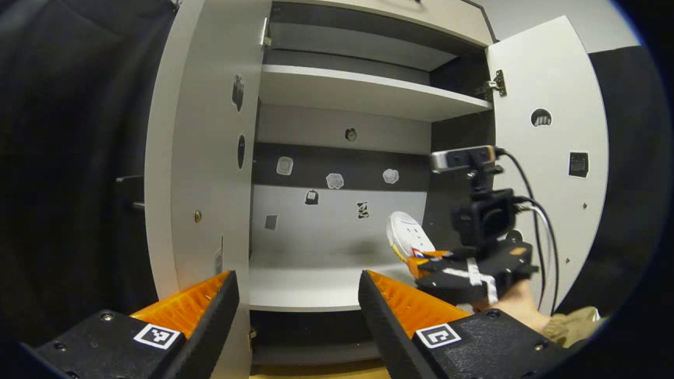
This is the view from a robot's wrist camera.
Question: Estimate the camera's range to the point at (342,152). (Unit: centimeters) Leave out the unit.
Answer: 61.1

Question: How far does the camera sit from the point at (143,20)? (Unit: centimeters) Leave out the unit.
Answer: 45.4

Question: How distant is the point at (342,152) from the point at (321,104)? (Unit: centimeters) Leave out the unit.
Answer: 14.8

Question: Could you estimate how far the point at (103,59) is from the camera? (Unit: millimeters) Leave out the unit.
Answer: 365

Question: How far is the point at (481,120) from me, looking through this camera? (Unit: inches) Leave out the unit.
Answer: 18.3

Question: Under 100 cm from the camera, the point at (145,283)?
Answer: yes

